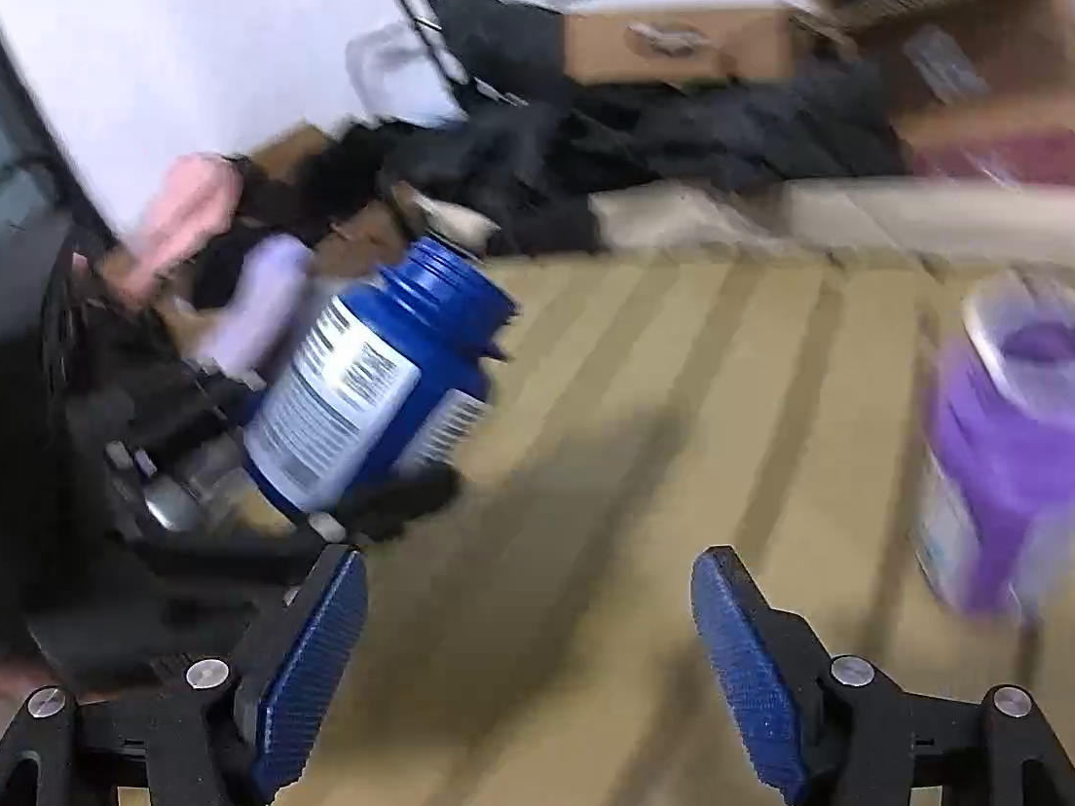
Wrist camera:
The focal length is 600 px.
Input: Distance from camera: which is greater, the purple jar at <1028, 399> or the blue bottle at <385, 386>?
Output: Looks like the blue bottle.
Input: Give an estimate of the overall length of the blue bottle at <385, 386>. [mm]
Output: It measures roughly 93 millimetres.
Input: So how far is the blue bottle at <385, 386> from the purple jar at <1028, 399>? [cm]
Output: It comes to 17.5 centimetres.
